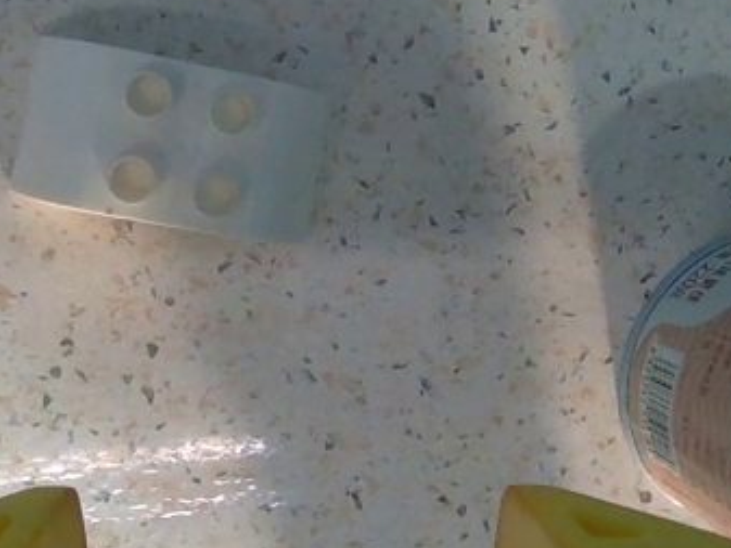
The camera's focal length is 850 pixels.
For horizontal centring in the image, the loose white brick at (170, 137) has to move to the right.
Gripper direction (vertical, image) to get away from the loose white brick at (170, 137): down.
